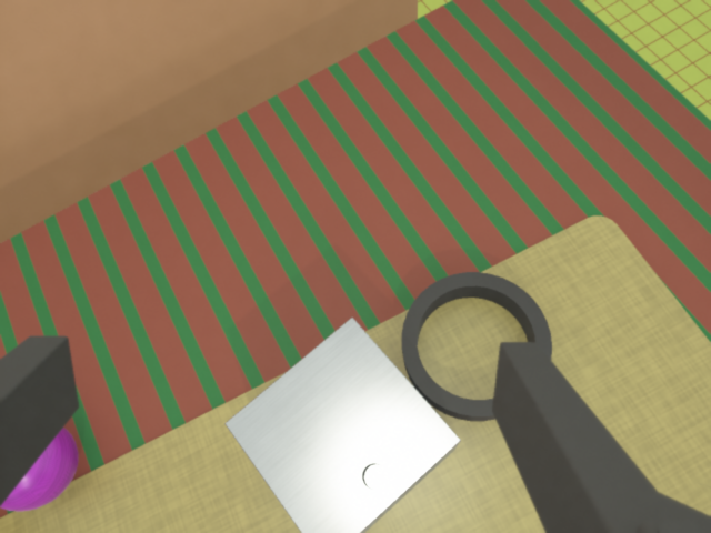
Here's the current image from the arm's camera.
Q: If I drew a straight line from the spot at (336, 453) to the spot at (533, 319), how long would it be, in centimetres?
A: 15.7
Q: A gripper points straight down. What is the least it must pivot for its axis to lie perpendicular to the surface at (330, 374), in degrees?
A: 0
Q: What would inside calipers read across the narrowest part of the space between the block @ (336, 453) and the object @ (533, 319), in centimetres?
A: 0.7
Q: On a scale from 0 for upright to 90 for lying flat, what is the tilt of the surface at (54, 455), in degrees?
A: 26
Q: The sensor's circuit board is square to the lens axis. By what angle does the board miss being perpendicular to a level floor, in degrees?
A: 67
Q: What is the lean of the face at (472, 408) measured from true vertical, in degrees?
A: 90
